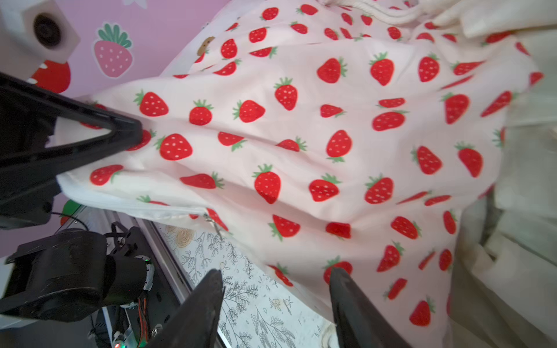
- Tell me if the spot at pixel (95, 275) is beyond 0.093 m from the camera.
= yes
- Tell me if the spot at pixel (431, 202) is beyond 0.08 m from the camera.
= yes
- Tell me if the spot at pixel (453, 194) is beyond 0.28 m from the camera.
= no
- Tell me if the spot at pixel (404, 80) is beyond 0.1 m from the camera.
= yes
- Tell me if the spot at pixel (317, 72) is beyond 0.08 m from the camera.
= yes
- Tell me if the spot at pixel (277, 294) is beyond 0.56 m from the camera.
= no
